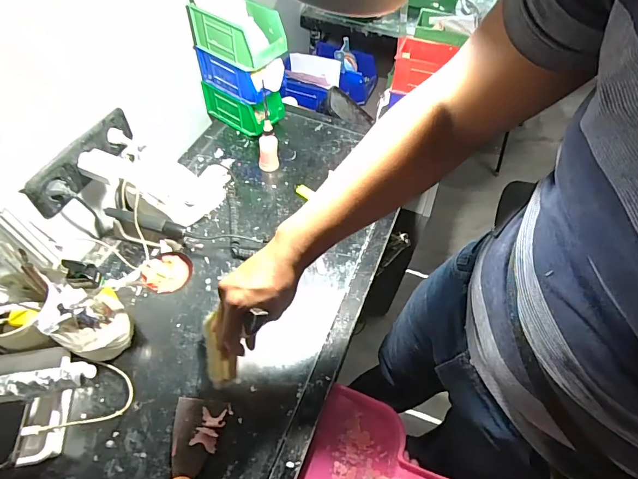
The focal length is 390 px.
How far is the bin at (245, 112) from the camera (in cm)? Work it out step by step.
Opposite edges: (205, 104), (285, 115)
Actual span ≈ 19.1 cm
Span in pixels = √((285 - 205)² + (115 - 104)²) = 81 px
Distance = focal length × actual span / span in pixels = 390 × 19.1 / 81 = 92.0 cm
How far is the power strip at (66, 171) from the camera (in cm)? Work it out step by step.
Opposite edges: (33, 205), (126, 119)
Actual span ≈ 21.1 cm
Span in pixels = √((126 - 33)² + (205 - 119)²) = 127 px
Distance = focal length × actual span / span in pixels = 390 × 21.1 / 127 = 64.8 cm
